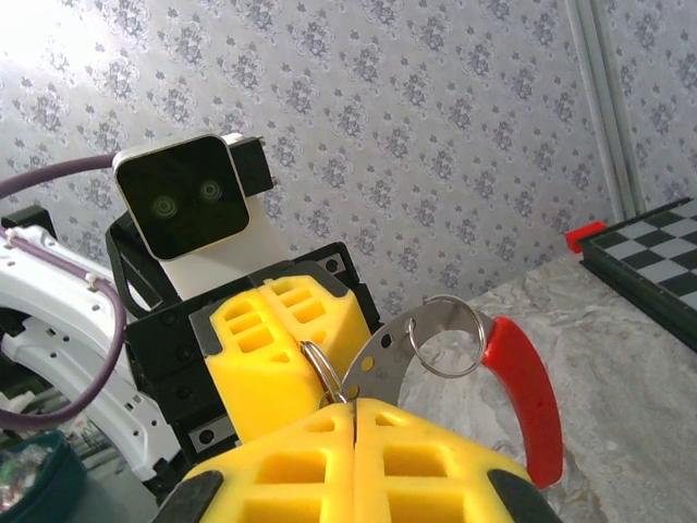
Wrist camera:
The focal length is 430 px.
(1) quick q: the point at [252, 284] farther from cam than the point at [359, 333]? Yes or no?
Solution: Yes.
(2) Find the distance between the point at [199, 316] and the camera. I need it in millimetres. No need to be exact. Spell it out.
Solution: One hundred forty-nine millimetres.
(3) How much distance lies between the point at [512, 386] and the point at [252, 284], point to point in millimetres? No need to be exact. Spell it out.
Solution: One hundred seven millimetres.
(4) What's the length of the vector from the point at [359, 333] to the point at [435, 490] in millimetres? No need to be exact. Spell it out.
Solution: Seventy-four millimetres.
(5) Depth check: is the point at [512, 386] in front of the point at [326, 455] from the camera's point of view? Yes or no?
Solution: No.
